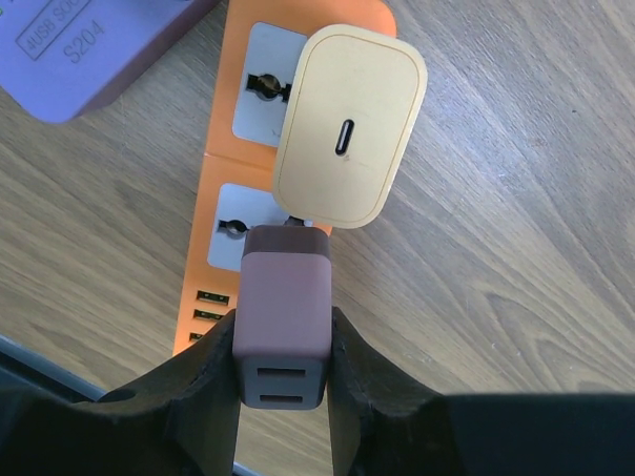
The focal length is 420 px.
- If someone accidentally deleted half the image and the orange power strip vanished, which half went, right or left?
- left
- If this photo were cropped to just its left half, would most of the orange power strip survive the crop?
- yes
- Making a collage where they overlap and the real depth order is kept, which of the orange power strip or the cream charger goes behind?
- the orange power strip
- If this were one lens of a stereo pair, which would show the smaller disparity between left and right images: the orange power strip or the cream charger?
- the orange power strip
